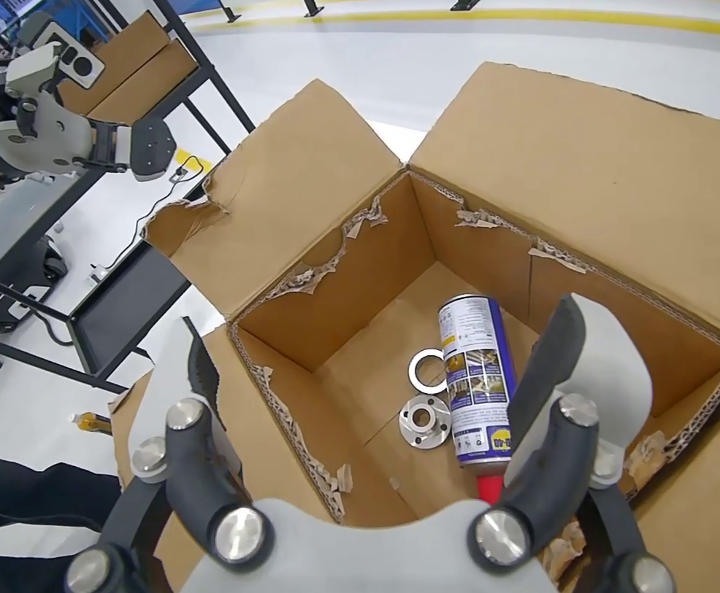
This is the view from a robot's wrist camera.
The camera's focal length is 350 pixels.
distance from camera to the spot at (120, 221)?
A. 127 centimeters
B. 72 centimeters
C. 224 centimeters
C. 224 centimeters
Of the spot at (266, 88) and the spot at (554, 58), which one is farther from the camera?
A. the spot at (266, 88)
B. the spot at (554, 58)
A. the spot at (266, 88)
Range to the spot at (205, 144)?
A. 228 centimeters
B. 137 centimeters
A. 228 centimeters
How far is the spot at (124, 97) from where the picture was taken?
A. 50 centimeters
B. 35 centimeters
C. 104 centimeters
D. 72 centimeters
D. 72 centimeters
Estimate the camera's range to the spot at (629, 151).
A. 23 centimeters
B. 15 centimeters
A. 23 centimeters
Less than 59 centimeters between the lens and the spot at (224, 371)?
A. No
B. Yes
B. Yes
